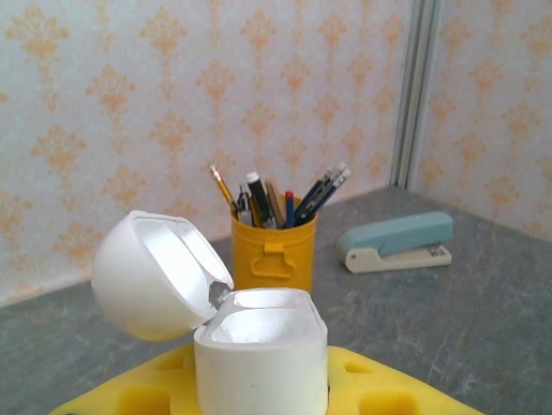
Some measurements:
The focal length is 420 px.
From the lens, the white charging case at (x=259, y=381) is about 5.8 cm away.
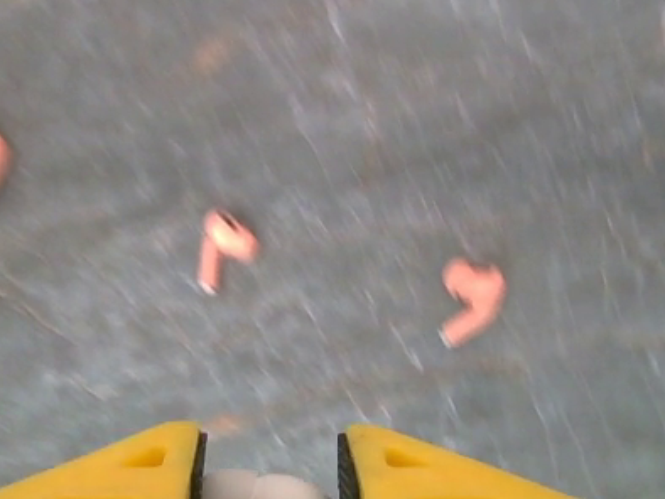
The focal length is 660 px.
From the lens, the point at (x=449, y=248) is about 26.7 cm away.
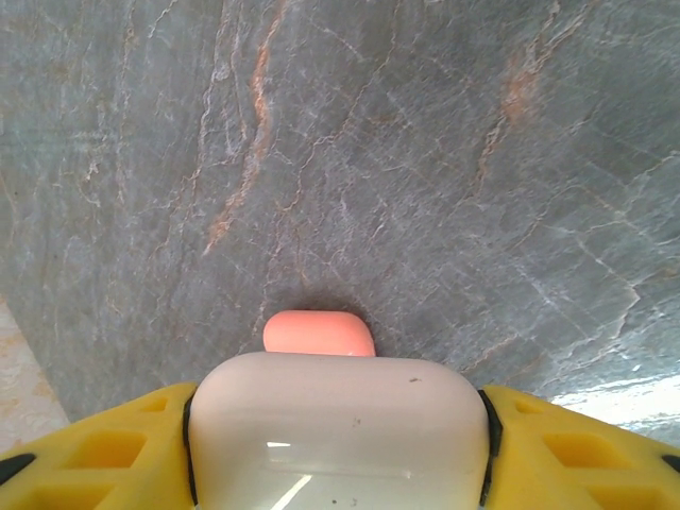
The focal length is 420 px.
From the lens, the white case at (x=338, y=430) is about 7.3 cm away.
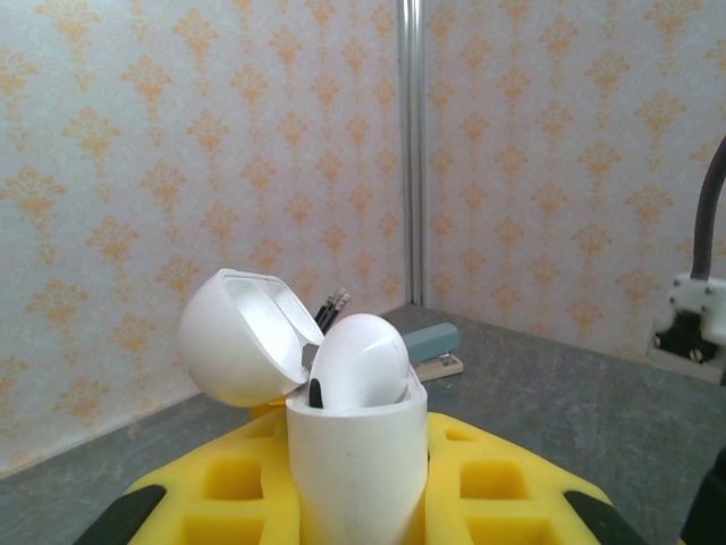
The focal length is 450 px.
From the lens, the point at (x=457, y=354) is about 68.0 cm away.
